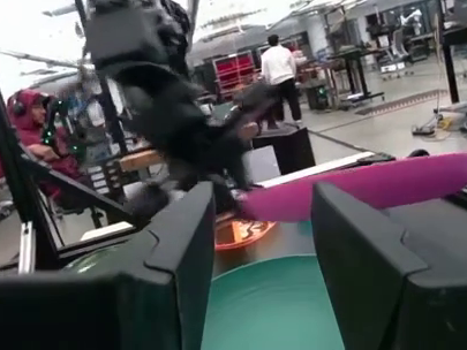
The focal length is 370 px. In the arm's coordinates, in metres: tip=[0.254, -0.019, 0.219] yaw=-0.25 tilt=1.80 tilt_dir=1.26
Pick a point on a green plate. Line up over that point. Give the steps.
Green plate: pixel (269, 311)
Where the gripper would land: below the picture
Offset right in the picture ≈ -0.013 m
Offset up in the picture ≈ 0.258 m
Picture right, in the arm's axes = (cos(yaw), sin(yaw)) = (cos(-0.25), sin(-0.25)) = (0.969, -0.247)
Picture up, in the arm's axes = (-sin(yaw), cos(yaw)) = (0.247, 0.969)
Move = offset right × picture right + offset up × picture up = -0.013 × (0.969, -0.247) + 0.258 × (0.247, 0.969) = (0.051, 0.253) m
Target = tip + move = (0.254, -0.019) + (0.051, 0.253) = (0.305, 0.234) m
Distance to move = √(0.051² + 0.253²) = 0.258 m
Already lined up (within 0.02 m)? 0.258 ≥ 0.02, so no
